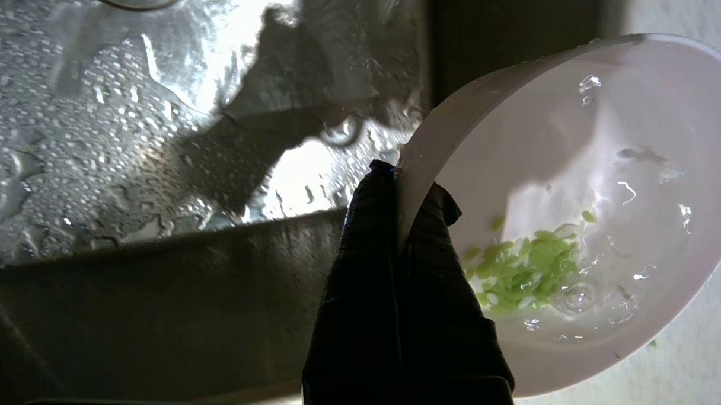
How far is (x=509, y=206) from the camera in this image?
0.525ft

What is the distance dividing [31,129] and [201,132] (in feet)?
0.475

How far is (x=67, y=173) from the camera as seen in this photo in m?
0.355

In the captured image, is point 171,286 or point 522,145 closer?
point 522,145

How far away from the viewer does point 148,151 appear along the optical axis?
362 millimetres

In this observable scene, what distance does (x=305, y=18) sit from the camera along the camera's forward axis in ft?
1.122

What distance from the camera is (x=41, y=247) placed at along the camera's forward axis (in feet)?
1.229

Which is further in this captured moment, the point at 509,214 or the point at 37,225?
the point at 37,225

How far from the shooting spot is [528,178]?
0.157m

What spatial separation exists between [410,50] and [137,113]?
10.07 inches

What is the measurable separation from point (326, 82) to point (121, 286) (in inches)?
11.27

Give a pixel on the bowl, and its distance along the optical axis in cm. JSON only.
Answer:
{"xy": [573, 188], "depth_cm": 15.9}

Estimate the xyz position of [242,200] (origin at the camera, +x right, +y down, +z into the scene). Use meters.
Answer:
(-0.120, -0.002, 0.392)

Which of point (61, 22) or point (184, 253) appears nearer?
point (61, 22)

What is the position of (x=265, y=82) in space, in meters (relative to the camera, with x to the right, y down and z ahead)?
(-0.087, -0.111, 0.355)

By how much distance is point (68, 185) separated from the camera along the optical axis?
0.360 metres

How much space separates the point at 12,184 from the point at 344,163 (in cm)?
31.0

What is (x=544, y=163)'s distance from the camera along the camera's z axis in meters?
0.155
